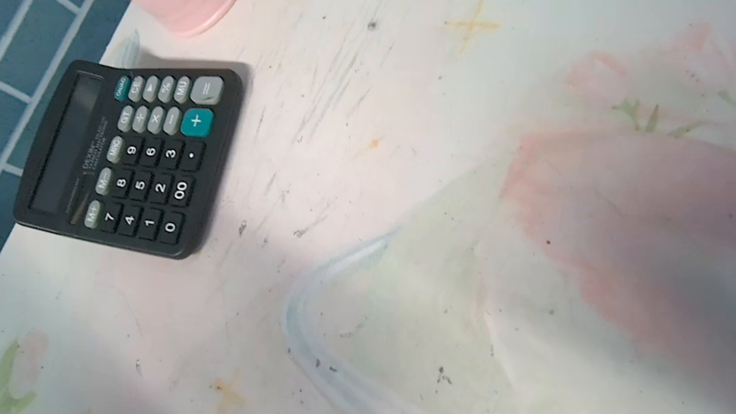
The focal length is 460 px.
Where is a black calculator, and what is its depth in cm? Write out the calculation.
Position in the image: (133, 135)
Opposite edges: (105, 244), (149, 69)
Apparent size = √((149 − 105)² + (244 − 69)²) = 180 px
Real size ≈ 11.8 cm
Depth = focal length × real size / apparent size = 460 × 11.8 / 180 = 30.2 cm
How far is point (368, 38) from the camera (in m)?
0.271
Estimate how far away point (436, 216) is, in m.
0.219
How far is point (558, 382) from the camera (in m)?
0.176
